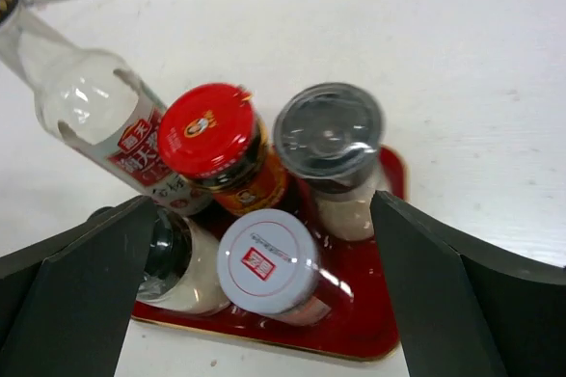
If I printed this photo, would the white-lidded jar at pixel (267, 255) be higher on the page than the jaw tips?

no

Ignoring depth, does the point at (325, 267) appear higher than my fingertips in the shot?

no

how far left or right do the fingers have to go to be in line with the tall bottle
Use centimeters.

10.1 cm left

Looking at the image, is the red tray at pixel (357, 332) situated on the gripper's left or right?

right

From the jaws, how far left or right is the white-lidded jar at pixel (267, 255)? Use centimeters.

0.1 cm right

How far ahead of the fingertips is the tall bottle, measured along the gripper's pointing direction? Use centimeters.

8.3 cm

